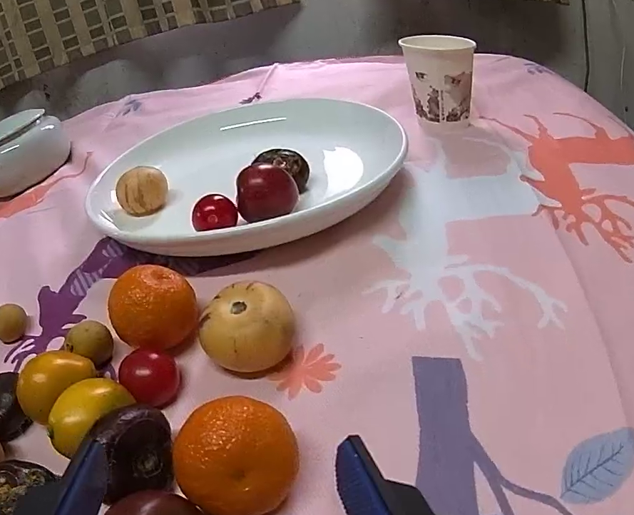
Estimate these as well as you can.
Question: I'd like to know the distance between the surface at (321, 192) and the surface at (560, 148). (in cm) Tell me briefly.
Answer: About 22 centimetres.

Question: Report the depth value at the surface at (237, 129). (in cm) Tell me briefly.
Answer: Maybe 43 centimetres.

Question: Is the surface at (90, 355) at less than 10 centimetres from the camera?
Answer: No

